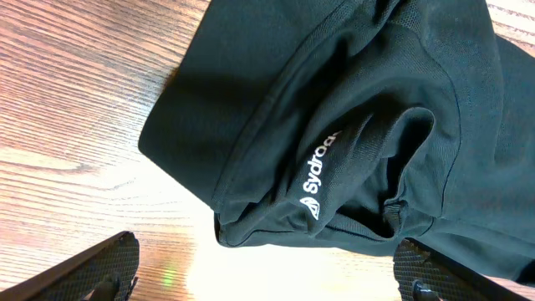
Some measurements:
Quick one: is the fabric located at (340, 124) leftward of the tool tip? True or false?
false
Along the tool's pointing axis, how far past the tip is the fabric located at (340, 124)?
about 7.5 cm
